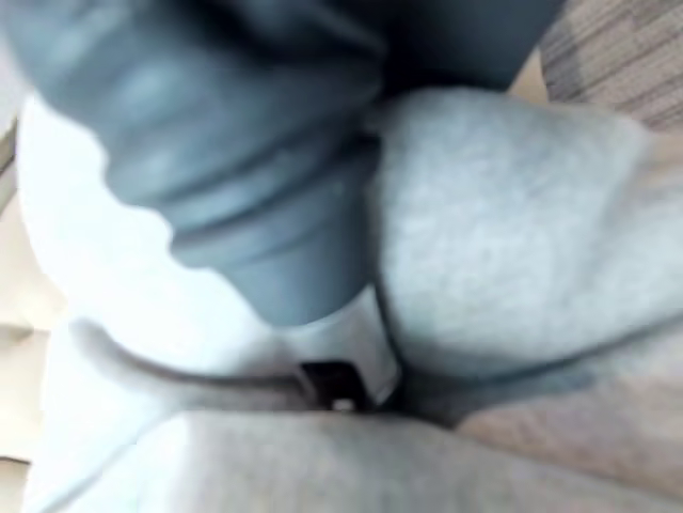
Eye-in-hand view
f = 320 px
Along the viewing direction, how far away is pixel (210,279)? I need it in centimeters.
6.0
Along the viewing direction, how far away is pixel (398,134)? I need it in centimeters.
7.8
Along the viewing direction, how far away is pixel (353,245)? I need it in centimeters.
7.3
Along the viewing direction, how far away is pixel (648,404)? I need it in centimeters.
4.8
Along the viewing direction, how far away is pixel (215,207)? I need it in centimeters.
6.0
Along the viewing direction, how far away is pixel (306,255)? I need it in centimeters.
6.8
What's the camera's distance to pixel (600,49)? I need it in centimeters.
34.6
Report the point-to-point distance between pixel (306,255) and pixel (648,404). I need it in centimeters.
6.2
